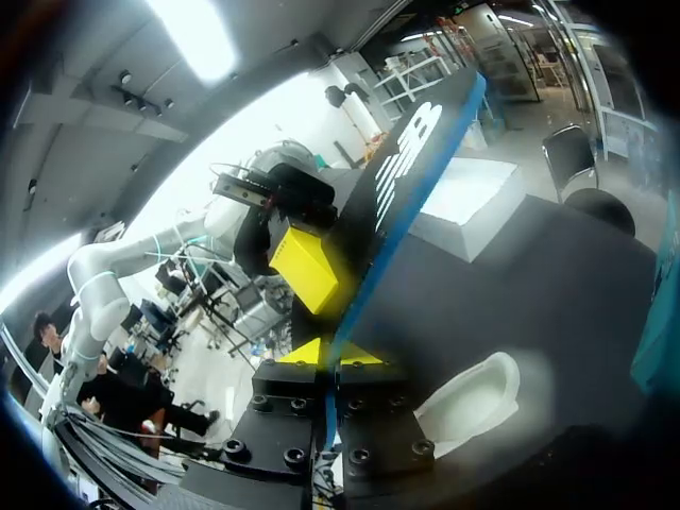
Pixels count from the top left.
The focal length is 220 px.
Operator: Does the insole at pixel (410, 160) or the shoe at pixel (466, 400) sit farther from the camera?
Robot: The shoe is further away.
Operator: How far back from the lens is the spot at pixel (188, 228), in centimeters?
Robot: It's roughly 54.8 cm from the lens.
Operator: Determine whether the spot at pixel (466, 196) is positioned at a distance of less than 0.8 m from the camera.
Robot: Yep.
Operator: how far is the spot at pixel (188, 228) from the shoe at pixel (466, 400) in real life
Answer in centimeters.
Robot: I'd say 72.4 cm.
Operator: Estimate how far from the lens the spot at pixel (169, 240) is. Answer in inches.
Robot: Around 19.4 in.
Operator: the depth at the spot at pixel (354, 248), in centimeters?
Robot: About 9.3 cm.
